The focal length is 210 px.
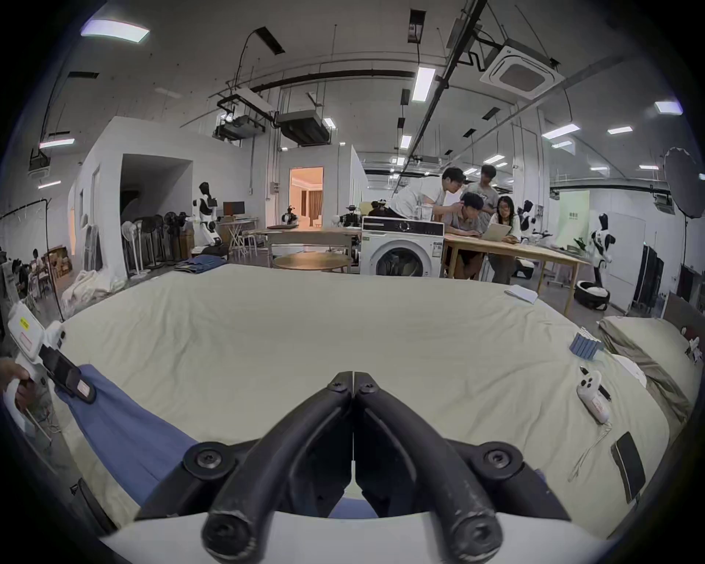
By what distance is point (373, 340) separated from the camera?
0.470m

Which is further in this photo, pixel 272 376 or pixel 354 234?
pixel 354 234

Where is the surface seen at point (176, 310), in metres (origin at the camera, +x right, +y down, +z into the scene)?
(-0.566, 0.090, 0.512)

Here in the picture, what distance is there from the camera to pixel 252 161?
16.821ft

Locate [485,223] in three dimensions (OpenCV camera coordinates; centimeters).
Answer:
(158.5, -70.6, 210.7)

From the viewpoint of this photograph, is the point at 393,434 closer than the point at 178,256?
Yes

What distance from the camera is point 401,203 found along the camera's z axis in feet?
6.181

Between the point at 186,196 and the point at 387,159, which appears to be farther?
the point at 387,159

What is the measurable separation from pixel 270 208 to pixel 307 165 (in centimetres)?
177.1

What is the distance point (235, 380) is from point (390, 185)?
864.4 cm

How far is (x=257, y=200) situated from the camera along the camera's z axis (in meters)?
5.471

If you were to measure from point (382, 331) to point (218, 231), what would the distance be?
4839 mm

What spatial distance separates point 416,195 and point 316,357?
1.832 m

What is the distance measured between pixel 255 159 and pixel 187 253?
3.424 m

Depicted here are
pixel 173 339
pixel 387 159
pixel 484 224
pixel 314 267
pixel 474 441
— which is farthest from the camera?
pixel 387 159

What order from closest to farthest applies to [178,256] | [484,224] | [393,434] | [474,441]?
1. [393,434]
2. [474,441]
3. [484,224]
4. [178,256]

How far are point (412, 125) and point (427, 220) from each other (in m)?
7.931

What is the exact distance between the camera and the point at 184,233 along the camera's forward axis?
3.619 meters

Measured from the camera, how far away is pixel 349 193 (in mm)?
5937

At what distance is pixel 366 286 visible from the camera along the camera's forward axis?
84.5cm

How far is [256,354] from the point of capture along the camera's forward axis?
0.388 metres

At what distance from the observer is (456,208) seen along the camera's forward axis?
73.23 inches

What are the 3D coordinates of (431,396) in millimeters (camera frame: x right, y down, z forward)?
(133, 194, 304)
